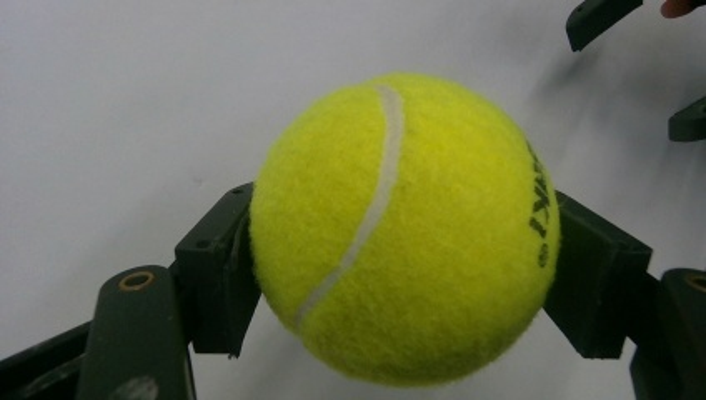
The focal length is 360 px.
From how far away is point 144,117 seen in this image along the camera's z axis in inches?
7.08

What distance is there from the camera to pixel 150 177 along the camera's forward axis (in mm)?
169

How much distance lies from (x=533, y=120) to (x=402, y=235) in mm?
208

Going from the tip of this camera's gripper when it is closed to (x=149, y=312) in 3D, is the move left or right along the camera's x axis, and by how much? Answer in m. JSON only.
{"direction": "left", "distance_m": 0.044}

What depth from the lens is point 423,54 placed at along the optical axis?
228 mm

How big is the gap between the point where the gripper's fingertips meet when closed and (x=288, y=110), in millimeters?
107

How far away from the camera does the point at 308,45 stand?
215mm

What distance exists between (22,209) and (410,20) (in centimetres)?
23.3

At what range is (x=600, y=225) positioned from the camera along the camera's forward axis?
0.247 ft

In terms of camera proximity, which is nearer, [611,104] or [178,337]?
[178,337]

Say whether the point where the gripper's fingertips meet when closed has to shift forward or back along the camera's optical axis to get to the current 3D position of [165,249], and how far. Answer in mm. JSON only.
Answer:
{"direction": "forward", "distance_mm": 46}

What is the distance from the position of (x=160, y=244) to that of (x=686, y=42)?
385 mm

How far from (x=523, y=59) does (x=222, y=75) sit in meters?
0.193

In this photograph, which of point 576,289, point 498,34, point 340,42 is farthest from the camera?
point 498,34

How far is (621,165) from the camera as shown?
8.67 inches

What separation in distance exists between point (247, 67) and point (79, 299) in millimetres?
138

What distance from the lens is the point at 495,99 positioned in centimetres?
22.4

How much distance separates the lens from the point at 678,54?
26.9 centimetres

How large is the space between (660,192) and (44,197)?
0.328 metres

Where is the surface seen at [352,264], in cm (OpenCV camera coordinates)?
(0.0, 0.9, 5.3)

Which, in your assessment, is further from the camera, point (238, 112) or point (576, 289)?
point (238, 112)

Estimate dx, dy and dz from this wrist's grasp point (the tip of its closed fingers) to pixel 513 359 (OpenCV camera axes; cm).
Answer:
(6.4, 7.1, 5.3)

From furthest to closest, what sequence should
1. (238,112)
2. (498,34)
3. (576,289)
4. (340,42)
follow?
(498,34) > (340,42) > (238,112) > (576,289)

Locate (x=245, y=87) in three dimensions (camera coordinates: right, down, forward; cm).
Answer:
(-5.9, -6.1, 19.6)

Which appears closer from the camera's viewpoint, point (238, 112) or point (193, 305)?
point (193, 305)

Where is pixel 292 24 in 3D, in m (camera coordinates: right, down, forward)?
(-0.037, -0.107, 0.219)

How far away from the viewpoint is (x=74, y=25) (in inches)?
7.58
